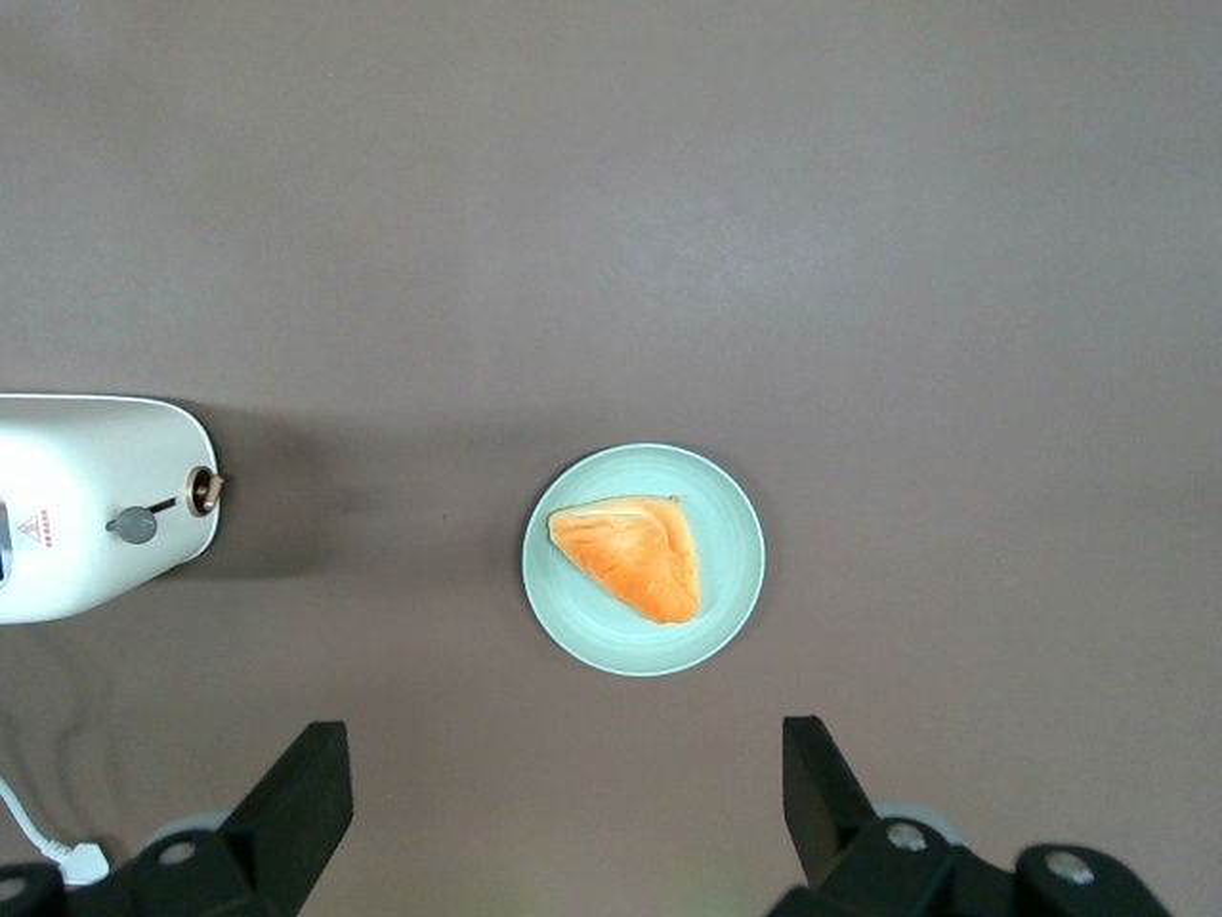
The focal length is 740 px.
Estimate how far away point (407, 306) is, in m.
0.59
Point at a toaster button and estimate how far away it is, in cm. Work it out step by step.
Position in the image: (134, 526)
Edges: (107, 525), (157, 525)
Apparent size = 157 - 107 = 50 px
Actual size ~ 3.0 cm
Distance from the camera = focal length * actual size / apparent size = 740 * 3.0 / 50 = 44.4 cm
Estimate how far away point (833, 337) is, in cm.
60.5
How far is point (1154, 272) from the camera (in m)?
0.61
